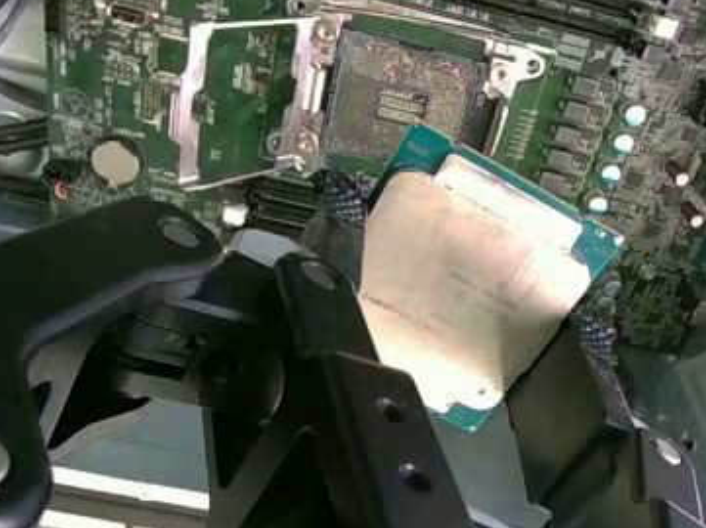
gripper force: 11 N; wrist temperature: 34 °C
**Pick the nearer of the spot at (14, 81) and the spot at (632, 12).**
the spot at (632, 12)

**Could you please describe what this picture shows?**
A black robotic gripper is holding a computer processor over a green circuit board with an open, empty socket.

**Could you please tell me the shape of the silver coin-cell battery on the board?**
The battery is round, like a flat disc.

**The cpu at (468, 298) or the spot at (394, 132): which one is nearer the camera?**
the cpu at (468, 298)

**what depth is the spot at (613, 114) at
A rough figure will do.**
32 cm

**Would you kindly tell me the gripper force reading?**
The gripper force reading is 11 N.

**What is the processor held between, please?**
The black gripper's fingers

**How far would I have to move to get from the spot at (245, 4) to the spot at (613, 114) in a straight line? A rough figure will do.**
15 cm

